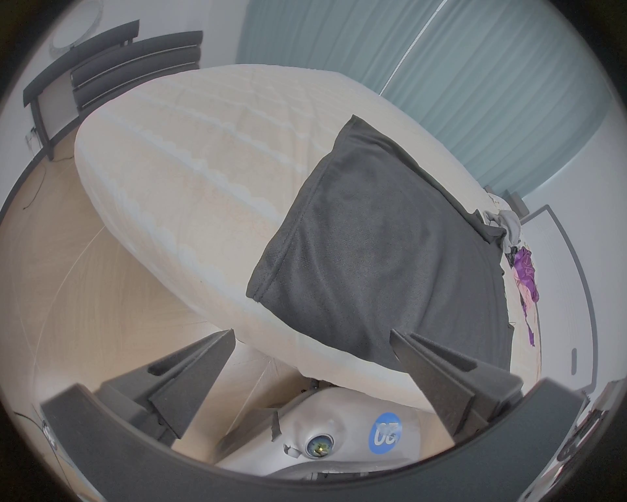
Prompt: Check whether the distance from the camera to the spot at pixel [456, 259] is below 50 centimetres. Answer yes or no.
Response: yes

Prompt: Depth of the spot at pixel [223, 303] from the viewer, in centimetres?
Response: The spot at pixel [223, 303] sits about 12.7 centimetres away.

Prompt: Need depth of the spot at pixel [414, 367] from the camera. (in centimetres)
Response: Close to 6.5 centimetres.

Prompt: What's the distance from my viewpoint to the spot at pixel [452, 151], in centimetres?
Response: The camera is 109.2 centimetres from the spot at pixel [452, 151].

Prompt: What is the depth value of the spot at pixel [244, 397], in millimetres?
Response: 387 millimetres, roughly.

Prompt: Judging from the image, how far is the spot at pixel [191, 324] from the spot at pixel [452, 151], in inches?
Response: Just about 80.6 inches.

